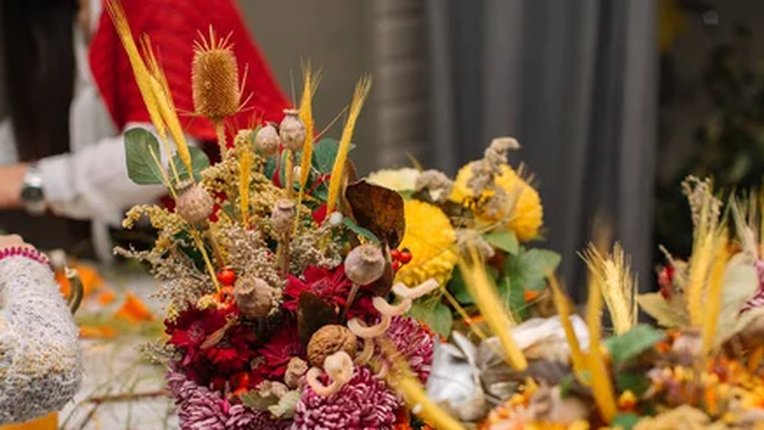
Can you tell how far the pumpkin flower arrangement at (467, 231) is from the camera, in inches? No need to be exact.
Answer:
69 in
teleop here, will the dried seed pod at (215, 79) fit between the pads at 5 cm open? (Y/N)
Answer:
Y
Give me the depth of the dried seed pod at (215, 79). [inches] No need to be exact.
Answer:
61 in
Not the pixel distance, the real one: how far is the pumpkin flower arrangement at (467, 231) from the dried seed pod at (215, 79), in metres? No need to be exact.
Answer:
0.33 m
